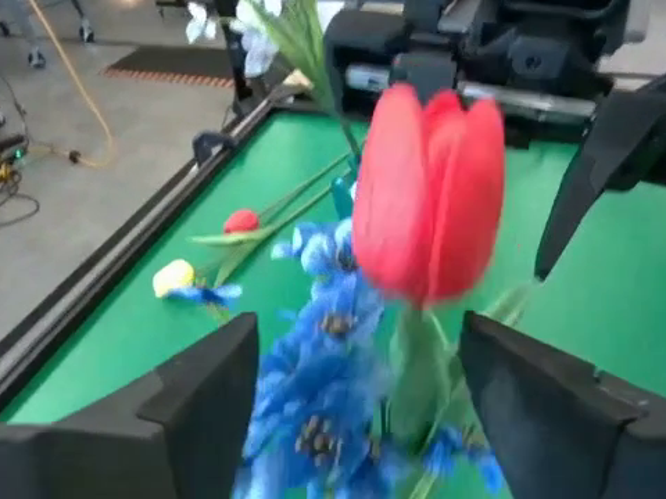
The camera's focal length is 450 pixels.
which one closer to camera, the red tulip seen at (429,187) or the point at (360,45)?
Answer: red tulip seen at (429,187)
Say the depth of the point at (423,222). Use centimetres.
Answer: 9.3
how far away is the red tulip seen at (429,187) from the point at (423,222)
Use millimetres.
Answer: 7
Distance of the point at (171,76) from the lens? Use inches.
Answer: 123.5
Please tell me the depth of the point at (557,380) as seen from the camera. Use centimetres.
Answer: 7.1
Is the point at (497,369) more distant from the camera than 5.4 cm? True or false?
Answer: true
